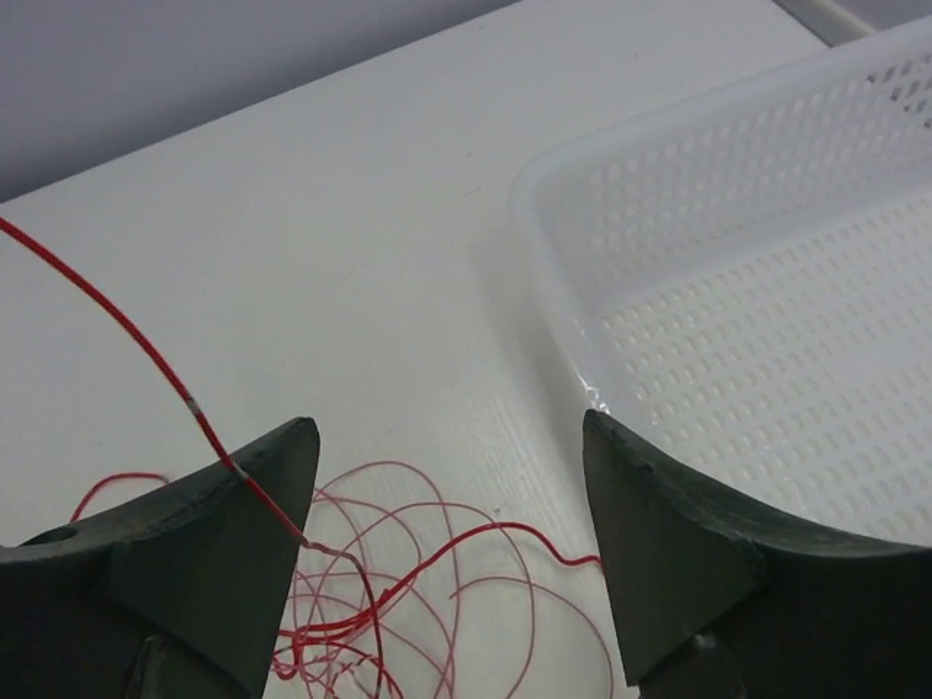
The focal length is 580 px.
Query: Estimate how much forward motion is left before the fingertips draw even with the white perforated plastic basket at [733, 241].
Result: It's 7.7in.
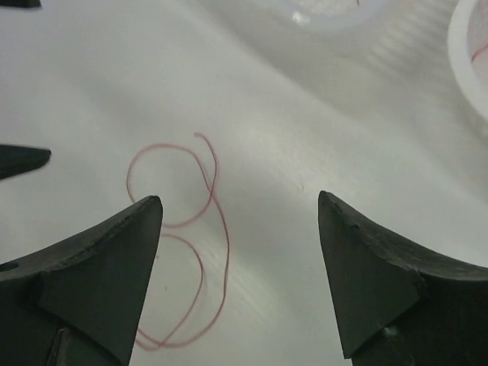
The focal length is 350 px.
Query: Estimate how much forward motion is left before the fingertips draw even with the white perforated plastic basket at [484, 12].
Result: It's 5.6in.
